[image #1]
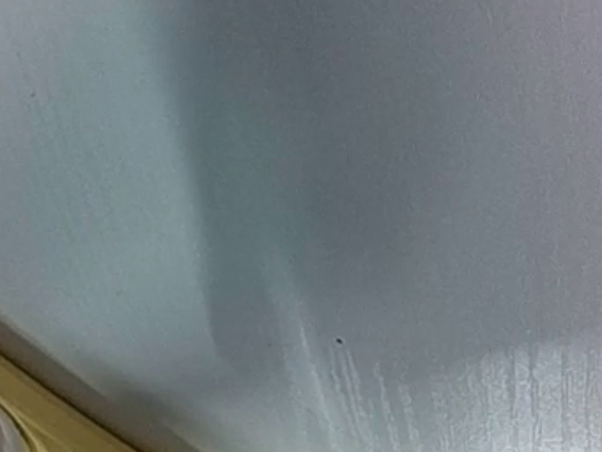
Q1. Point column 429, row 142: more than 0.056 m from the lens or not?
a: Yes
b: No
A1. a: Yes

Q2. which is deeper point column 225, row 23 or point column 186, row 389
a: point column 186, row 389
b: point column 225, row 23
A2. a: point column 186, row 389

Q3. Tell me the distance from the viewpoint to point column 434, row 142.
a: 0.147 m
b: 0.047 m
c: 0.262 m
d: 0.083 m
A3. d: 0.083 m

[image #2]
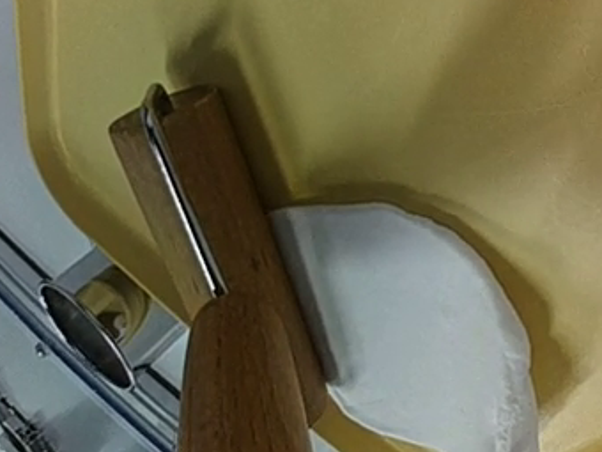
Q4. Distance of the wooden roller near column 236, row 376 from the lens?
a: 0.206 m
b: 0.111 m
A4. b: 0.111 m

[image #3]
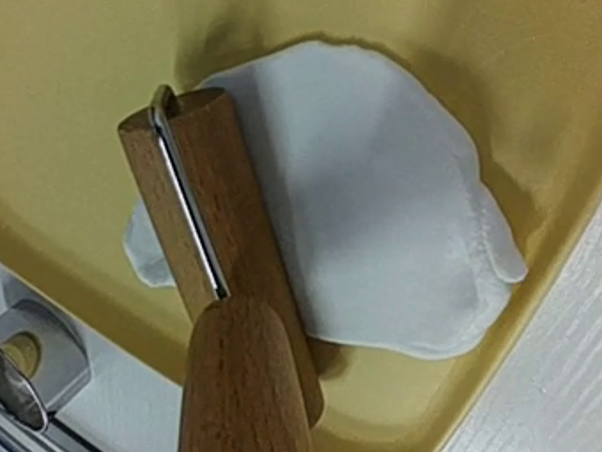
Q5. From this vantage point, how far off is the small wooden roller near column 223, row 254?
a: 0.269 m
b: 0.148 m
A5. b: 0.148 m

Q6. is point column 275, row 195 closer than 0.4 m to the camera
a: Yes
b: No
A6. a: Yes

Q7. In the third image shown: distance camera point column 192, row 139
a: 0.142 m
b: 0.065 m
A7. a: 0.142 m

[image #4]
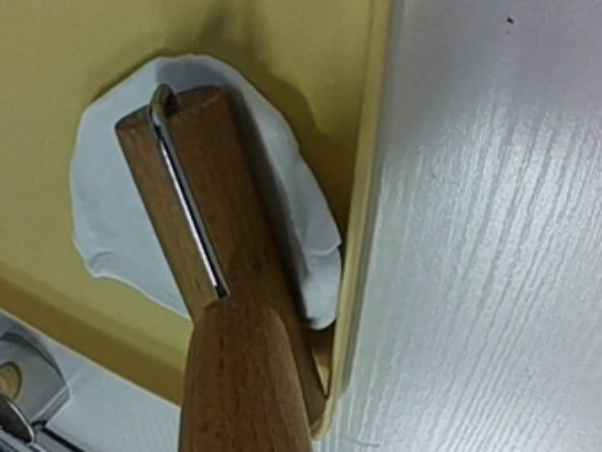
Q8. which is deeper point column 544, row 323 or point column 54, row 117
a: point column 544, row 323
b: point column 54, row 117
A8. b: point column 54, row 117

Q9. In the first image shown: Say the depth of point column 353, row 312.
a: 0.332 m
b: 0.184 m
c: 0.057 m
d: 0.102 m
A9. d: 0.102 m

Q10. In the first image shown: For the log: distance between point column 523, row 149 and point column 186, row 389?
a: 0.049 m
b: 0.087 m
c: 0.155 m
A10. b: 0.087 m

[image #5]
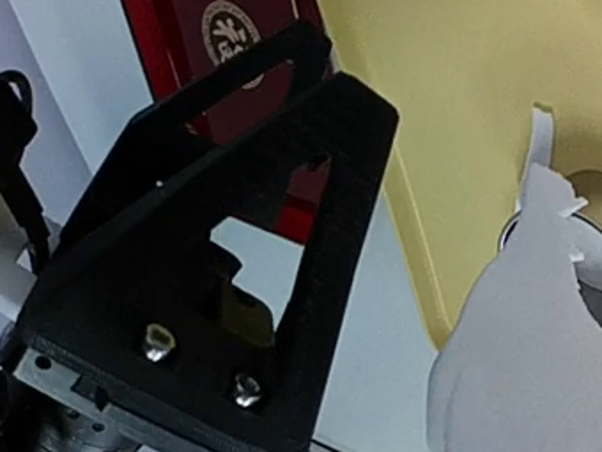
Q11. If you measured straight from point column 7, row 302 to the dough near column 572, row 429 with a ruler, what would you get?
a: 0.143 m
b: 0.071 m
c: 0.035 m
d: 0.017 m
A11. a: 0.143 m

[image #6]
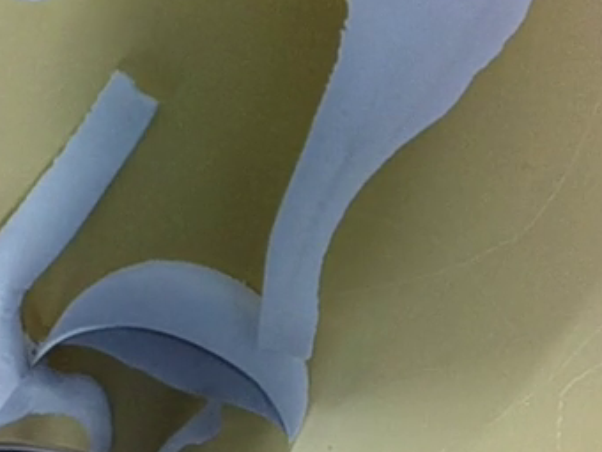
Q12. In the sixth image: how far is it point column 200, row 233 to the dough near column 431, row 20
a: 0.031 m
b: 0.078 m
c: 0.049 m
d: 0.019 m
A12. c: 0.049 m

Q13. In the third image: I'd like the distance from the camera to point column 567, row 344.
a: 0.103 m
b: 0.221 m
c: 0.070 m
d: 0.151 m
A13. d: 0.151 m

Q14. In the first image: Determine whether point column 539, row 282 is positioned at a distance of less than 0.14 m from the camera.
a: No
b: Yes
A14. b: Yes

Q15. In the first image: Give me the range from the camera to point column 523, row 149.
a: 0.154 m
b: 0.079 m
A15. b: 0.079 m

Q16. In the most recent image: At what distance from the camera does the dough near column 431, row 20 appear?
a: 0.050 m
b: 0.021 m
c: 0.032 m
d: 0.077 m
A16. d: 0.077 m

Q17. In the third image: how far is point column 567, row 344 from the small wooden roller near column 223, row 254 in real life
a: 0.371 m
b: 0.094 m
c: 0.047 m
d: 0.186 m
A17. b: 0.094 m

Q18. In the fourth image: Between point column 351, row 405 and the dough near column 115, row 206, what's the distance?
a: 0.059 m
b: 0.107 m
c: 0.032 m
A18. b: 0.107 m

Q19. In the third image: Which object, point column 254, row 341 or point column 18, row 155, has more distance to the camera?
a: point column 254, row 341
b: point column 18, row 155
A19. b: point column 18, row 155

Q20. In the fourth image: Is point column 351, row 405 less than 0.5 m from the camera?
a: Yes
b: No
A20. a: Yes

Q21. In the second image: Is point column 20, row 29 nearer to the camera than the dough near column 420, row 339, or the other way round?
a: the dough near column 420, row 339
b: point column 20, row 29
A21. a: the dough near column 420, row 339

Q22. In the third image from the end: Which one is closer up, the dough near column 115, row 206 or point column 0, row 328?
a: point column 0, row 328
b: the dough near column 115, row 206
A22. b: the dough near column 115, row 206

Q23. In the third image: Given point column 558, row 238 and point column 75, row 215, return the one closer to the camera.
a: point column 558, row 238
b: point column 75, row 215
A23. a: point column 558, row 238

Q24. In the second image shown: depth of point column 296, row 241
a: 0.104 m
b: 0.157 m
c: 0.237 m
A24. b: 0.157 m

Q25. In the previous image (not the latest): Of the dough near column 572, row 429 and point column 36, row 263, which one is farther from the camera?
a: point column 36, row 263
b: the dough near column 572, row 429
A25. a: point column 36, row 263

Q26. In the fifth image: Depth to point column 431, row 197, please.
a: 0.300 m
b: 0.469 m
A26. a: 0.300 m

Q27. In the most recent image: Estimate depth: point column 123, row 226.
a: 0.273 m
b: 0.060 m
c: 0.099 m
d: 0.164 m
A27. c: 0.099 m

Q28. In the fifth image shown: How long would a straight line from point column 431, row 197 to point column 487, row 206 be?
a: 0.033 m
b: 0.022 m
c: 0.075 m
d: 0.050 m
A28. a: 0.033 m

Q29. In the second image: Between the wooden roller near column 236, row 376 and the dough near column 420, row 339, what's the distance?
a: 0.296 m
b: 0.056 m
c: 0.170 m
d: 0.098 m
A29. b: 0.056 m

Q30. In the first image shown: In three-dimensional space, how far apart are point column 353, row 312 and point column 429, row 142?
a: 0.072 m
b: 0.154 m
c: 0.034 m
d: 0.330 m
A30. c: 0.034 m

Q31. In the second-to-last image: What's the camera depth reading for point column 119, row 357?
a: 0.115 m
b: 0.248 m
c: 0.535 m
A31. a: 0.115 m

